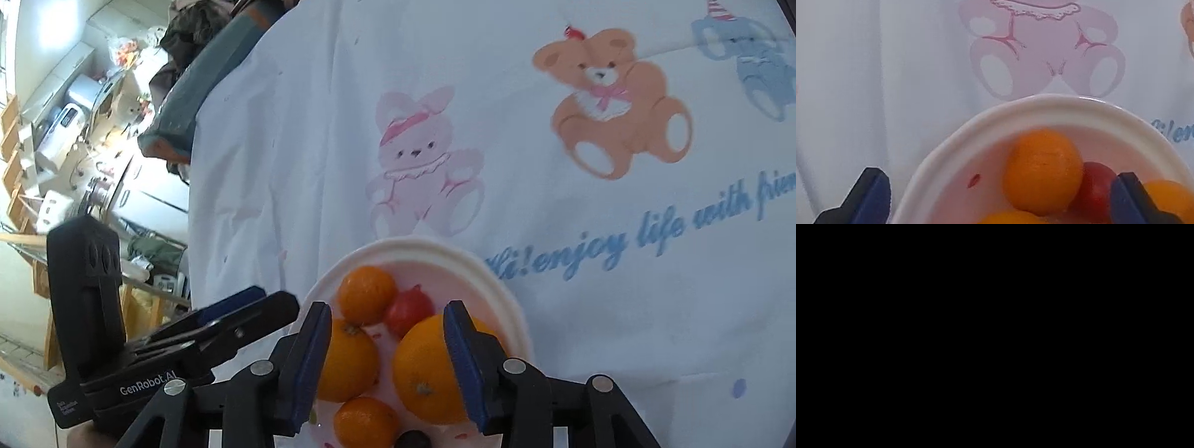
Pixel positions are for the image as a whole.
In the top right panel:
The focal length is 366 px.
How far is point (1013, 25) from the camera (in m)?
0.23
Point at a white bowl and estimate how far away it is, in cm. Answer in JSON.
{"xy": [936, 168], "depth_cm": 16.1}
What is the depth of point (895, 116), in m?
0.18
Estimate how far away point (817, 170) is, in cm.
15.3
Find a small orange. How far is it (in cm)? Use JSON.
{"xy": [1042, 170], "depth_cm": 16.2}
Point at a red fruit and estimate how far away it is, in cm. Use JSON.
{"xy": [1095, 190], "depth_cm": 17.7}
